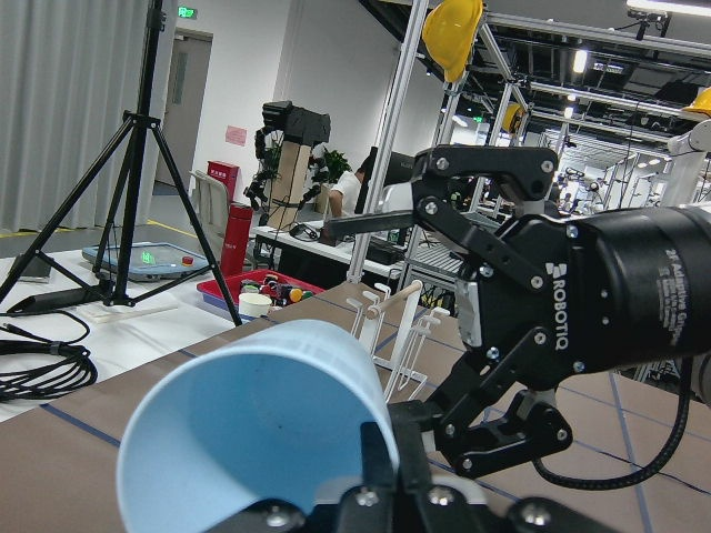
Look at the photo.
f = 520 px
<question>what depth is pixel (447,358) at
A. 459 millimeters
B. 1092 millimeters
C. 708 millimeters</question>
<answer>B.</answer>
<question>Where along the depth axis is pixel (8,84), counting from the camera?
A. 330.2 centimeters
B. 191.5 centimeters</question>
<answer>A.</answer>
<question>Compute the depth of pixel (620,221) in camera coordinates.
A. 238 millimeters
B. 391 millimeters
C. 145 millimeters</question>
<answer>A.</answer>
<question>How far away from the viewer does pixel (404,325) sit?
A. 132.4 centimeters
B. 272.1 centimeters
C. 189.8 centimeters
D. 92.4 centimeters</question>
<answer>D.</answer>
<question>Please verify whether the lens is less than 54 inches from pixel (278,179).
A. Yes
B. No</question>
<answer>B.</answer>
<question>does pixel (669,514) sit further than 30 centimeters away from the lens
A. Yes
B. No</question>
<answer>A.</answer>
